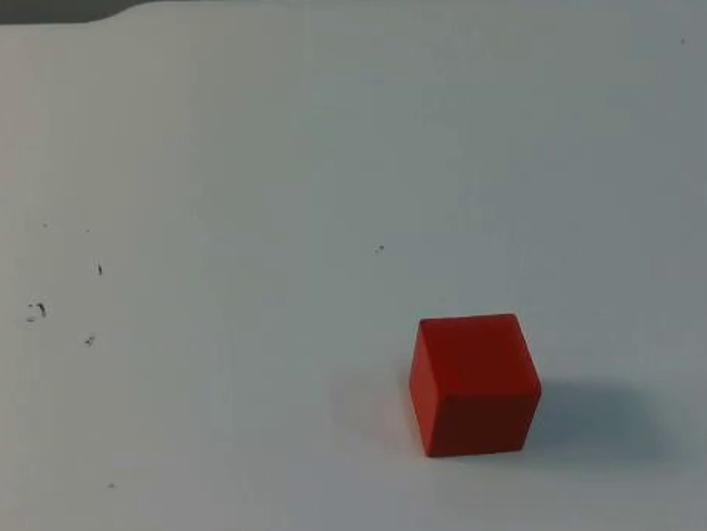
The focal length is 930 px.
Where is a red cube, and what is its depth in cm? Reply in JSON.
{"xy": [477, 380], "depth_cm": 43.9}
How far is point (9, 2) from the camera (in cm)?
77.6
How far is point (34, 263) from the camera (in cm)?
55.3
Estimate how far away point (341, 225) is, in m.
0.59
